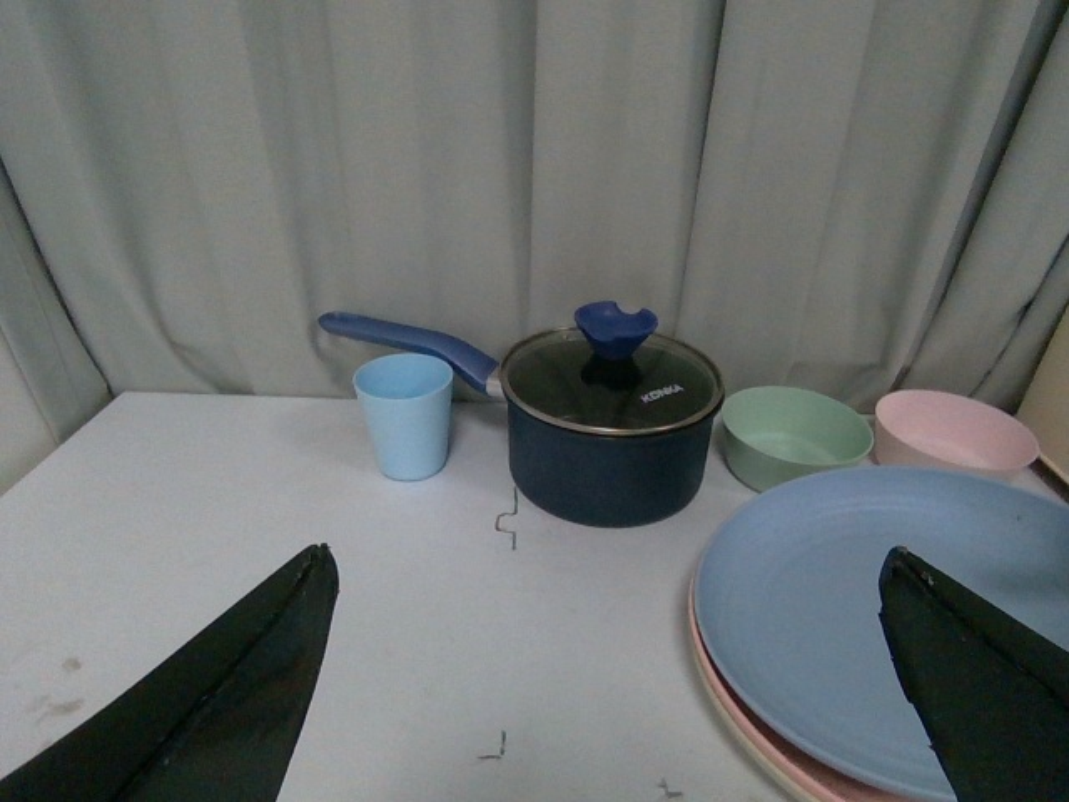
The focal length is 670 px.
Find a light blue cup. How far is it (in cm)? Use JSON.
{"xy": [421, 450], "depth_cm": 52.9}
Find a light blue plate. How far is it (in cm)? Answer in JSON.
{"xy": [789, 572], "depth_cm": 44.1}
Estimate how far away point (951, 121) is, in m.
0.487
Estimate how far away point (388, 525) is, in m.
0.500
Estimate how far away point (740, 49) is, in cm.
44.8
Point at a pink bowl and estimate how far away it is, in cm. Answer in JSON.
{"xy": [926, 426], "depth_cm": 59.8}
